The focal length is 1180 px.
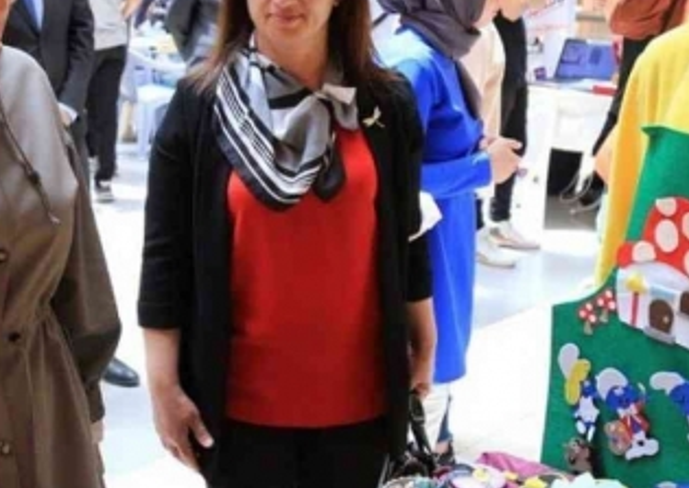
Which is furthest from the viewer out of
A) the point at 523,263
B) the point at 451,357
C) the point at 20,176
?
the point at 523,263

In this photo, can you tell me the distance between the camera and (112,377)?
14.3 ft

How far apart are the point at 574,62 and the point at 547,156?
703 millimetres

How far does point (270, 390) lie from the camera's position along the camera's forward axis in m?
2.03

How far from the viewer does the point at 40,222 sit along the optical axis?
1678 mm

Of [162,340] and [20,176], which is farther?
[162,340]

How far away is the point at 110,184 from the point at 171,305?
5362 mm

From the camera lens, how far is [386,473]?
1988mm

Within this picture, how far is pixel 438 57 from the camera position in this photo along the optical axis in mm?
3161

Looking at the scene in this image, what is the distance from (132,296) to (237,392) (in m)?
3.47

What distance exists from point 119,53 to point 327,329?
5.15 m

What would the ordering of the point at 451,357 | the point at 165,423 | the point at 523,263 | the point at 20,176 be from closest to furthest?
the point at 20,176 → the point at 165,423 → the point at 451,357 → the point at 523,263

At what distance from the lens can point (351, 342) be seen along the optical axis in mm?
2044

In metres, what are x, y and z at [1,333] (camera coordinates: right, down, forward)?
(-0.48, 0.13, 1.67)

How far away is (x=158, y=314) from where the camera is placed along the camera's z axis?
2.06 meters

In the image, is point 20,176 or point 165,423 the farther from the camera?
point 165,423

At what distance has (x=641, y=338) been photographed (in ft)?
5.84

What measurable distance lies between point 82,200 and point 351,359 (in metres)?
0.54

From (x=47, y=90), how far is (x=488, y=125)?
10.1ft

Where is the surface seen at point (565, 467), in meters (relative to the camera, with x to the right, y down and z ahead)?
(0.36, 0.36, 1.90)

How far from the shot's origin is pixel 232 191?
1.98 meters

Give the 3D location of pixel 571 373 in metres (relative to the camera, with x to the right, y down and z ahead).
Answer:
(0.36, 0.21, 1.88)

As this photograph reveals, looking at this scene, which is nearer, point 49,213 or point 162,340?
point 49,213
